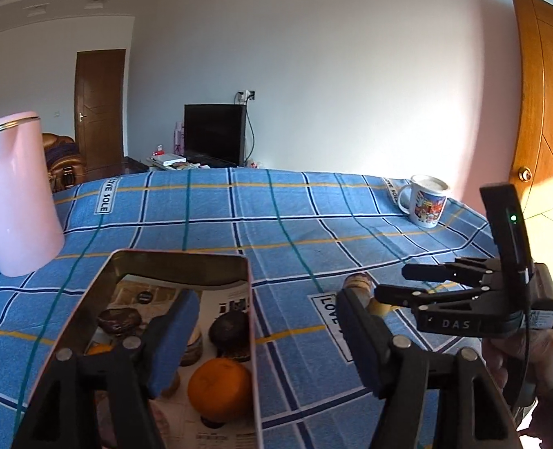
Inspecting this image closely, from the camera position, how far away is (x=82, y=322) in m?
0.15

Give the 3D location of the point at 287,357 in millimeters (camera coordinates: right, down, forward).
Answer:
(11, 115, 193)

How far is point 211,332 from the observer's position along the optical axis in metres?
0.19

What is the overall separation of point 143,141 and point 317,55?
2.91m

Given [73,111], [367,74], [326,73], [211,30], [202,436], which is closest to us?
[202,436]

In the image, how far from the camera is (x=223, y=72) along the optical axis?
177.1cm

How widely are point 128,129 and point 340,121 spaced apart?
3754 mm

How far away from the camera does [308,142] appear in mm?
1490

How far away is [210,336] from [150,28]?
3.97 metres

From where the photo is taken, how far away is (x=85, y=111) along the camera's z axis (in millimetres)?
2841

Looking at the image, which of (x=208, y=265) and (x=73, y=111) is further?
(x=73, y=111)

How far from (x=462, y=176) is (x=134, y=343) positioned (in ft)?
4.38

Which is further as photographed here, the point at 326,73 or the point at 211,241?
the point at 326,73

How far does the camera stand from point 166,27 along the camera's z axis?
2125mm

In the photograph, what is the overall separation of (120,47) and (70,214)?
4.45m

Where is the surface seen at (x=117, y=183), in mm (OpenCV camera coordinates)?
(-297, -79, 394)

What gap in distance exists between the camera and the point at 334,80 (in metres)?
1.24

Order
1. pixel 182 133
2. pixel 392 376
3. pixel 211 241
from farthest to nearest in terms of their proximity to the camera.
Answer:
pixel 182 133 > pixel 211 241 > pixel 392 376

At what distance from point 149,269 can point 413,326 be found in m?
0.30

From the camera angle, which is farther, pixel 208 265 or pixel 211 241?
pixel 211 241

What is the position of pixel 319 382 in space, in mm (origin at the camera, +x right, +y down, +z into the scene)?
(36, 128, 171)

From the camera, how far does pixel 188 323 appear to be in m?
0.10

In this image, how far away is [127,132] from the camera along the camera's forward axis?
11.703ft
